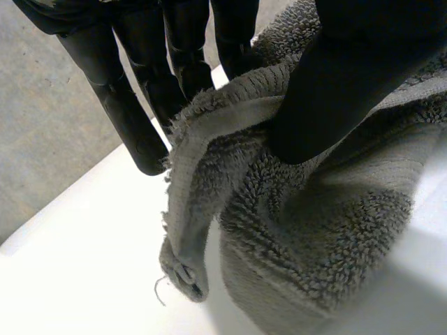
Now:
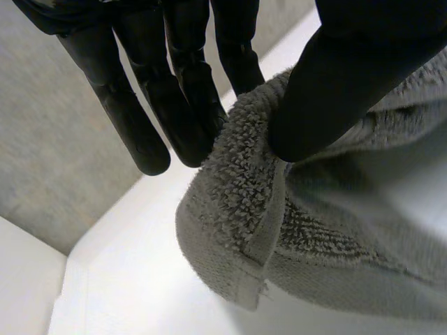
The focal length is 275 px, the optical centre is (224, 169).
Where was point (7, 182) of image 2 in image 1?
out of view
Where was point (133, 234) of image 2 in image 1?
[57, 231]
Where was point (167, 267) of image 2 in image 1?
[65, 278]
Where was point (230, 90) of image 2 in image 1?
hidden
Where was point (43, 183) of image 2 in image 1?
out of view
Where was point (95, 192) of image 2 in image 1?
[36, 180]
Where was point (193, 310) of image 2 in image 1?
out of view
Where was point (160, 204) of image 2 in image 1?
[94, 197]
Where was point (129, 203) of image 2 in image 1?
[71, 194]
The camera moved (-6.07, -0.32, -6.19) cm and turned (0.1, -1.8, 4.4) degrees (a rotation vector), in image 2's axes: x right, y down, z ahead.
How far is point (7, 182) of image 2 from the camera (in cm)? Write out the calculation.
In image 1: out of view, so can't triangulate
Depth ≈ 52.7 cm
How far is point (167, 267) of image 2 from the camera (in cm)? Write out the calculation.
In image 1: (65, 278)
Lens distortion: small
Corrected for the turn = (65, 278) rotated by (-0.1, 1.8, -4.4) degrees = (85, 288)
Disparity in x = 85 - 167 = -82 px
Pixels from centre = 85 - 224 = -139 px
Depth = (focal length × move right - pixels from centre × move ahead) / disparity = (275 × (-6.07) - (-139) × (-6.19)) / (-82) = (-1669.25 - 860.41) / (-82) = -2529.66 / (-82) = 30.8 cm
